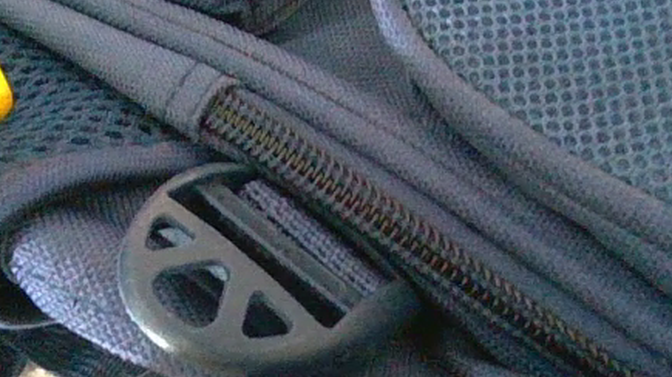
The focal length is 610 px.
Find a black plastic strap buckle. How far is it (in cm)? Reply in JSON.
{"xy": [217, 285], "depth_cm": 7.8}
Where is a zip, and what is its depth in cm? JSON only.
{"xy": [238, 129], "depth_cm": 8.8}
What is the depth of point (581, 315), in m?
0.076
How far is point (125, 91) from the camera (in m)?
0.095
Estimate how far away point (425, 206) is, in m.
0.085
